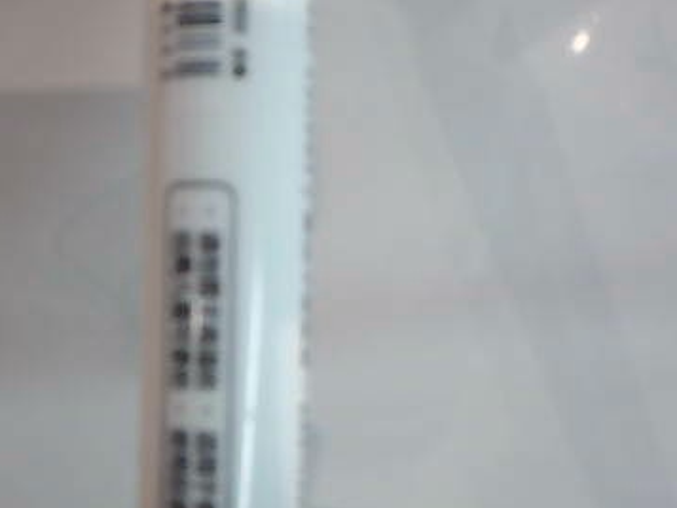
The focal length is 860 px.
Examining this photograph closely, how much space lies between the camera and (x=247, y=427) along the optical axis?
81 millimetres

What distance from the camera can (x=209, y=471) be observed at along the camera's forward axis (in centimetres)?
8.0

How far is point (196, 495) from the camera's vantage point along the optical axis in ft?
0.26

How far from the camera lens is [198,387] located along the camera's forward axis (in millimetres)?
82
